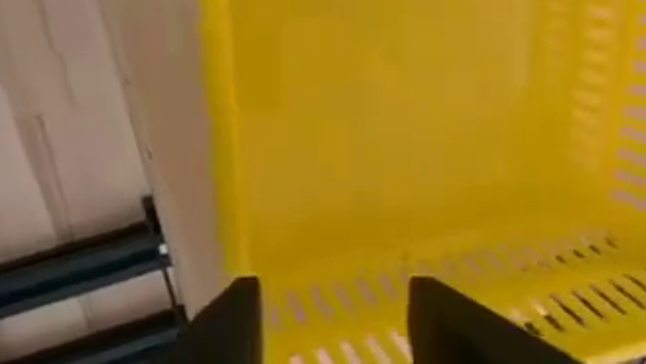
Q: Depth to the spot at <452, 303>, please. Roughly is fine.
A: 9 cm
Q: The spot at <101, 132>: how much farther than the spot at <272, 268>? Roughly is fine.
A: 11 cm
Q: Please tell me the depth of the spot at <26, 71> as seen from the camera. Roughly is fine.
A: 29 cm
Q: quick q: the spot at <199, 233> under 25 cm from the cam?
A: yes
